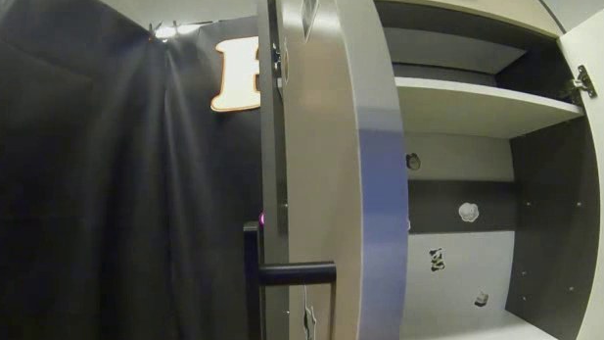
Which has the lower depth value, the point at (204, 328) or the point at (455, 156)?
the point at (455, 156)
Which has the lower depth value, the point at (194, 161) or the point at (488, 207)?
the point at (488, 207)
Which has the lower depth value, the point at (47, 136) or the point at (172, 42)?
the point at (47, 136)
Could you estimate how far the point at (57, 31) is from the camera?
17.8 cm
